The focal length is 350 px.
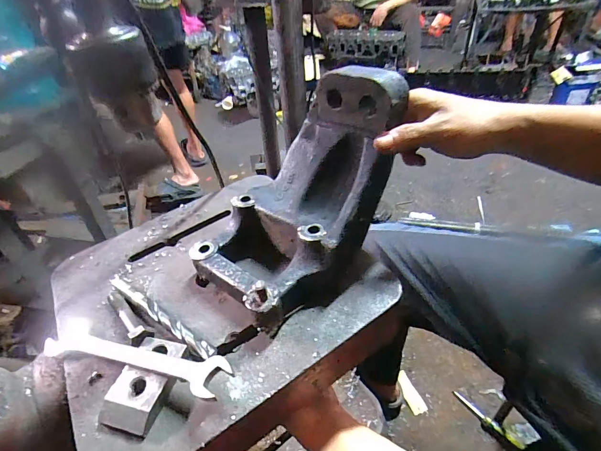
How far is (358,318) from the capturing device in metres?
0.323

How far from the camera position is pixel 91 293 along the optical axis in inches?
15.18

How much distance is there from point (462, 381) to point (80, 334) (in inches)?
38.08

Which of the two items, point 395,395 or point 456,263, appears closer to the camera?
point 456,263

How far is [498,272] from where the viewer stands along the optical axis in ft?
1.773

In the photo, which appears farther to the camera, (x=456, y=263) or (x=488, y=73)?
(x=488, y=73)

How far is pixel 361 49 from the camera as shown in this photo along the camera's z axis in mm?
2541

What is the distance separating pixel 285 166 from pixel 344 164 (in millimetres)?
74

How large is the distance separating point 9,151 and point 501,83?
2.248 metres

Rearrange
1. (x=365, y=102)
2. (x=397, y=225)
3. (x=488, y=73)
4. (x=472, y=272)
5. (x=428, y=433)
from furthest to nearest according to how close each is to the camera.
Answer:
(x=488, y=73), (x=428, y=433), (x=397, y=225), (x=472, y=272), (x=365, y=102)

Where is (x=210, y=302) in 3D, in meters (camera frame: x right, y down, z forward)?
(-0.092, 0.079, 0.359)

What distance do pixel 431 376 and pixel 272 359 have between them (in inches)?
33.27

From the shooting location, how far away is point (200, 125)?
248.7 cm

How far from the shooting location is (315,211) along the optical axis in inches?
13.85

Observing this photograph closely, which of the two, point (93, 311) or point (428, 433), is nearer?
point (93, 311)

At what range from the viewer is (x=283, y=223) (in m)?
0.358

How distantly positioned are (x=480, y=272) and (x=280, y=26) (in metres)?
0.589

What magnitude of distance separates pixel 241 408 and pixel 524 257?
47.4cm

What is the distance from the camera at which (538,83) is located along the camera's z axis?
7.371ft

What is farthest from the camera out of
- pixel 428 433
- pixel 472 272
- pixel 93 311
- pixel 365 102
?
pixel 428 433

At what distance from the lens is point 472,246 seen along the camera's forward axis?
0.574 metres

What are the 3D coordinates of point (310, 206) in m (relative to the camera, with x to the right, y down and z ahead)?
(0.010, -0.019, 0.355)

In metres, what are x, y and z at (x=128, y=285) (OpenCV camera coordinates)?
(-0.187, 0.065, 0.380)
